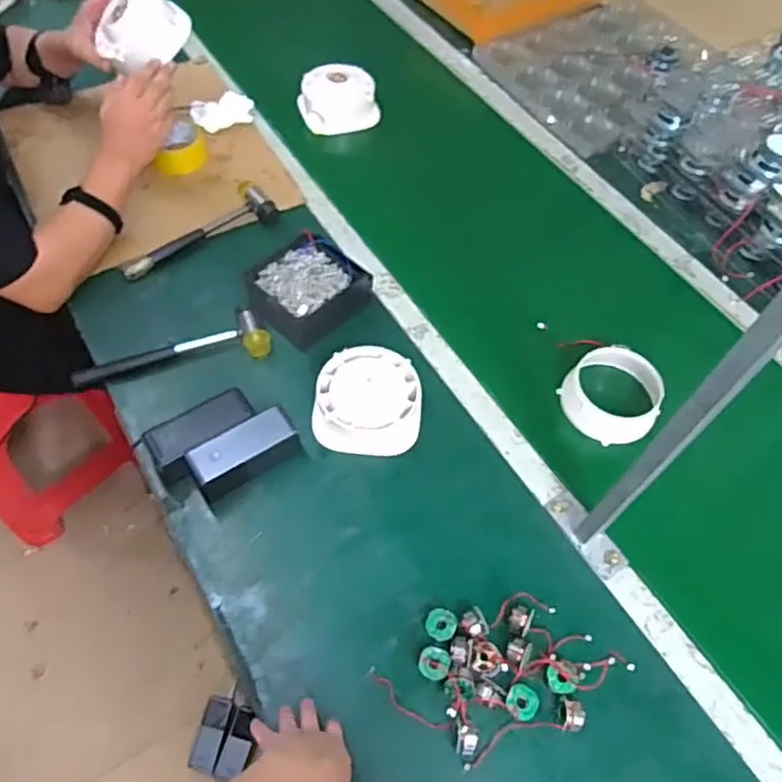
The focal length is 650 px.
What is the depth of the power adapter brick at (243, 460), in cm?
79.4
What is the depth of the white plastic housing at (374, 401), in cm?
84.4
